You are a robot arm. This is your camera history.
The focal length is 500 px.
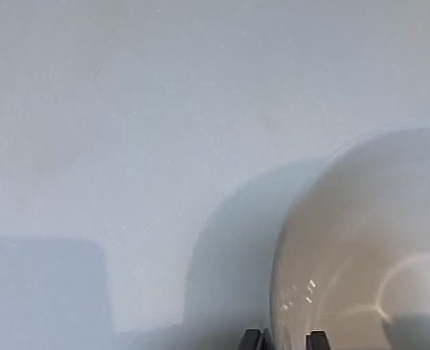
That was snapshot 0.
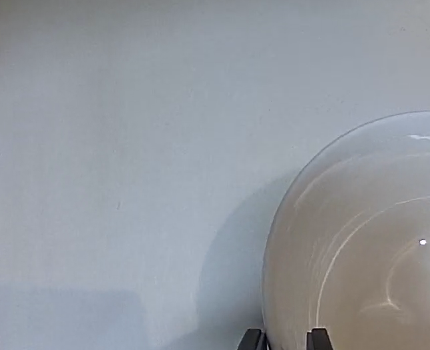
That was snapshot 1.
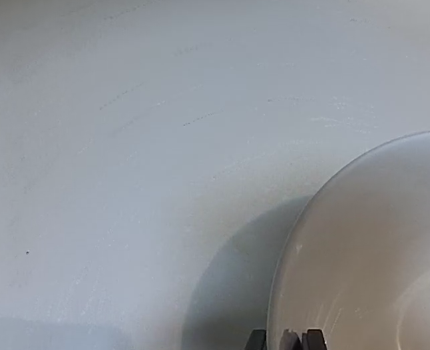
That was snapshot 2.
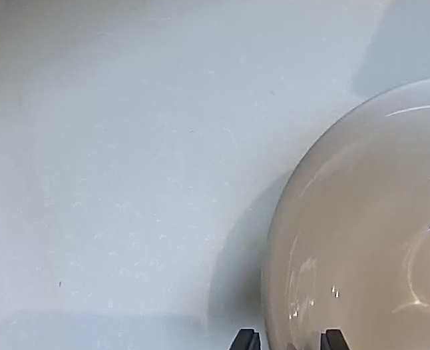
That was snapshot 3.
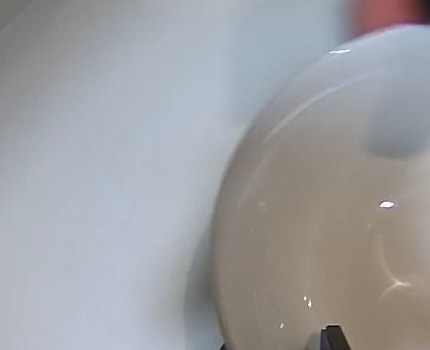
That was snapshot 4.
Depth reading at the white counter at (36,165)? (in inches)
Around 14 in
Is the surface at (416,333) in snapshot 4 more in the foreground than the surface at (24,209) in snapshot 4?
Yes
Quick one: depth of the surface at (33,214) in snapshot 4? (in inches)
Around 13 in
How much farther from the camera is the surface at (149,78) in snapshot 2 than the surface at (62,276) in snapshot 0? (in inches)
3 in
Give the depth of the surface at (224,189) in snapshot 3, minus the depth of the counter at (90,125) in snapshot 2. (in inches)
2 in
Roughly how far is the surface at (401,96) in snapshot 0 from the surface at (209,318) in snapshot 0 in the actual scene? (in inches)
Around 7 in
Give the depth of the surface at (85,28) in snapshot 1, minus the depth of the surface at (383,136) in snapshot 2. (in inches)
4 in
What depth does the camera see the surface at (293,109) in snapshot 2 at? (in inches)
Around 11 in
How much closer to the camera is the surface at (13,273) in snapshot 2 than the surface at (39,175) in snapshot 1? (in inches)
2 in
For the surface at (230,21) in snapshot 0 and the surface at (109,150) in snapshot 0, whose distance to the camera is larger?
The surface at (230,21) in snapshot 0
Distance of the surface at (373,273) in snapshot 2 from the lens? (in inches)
Around 7 in
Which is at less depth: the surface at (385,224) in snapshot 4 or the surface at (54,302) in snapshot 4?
The surface at (385,224) in snapshot 4
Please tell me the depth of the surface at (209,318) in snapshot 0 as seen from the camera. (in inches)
Around 8 in
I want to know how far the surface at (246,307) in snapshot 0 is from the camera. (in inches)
Around 8 in
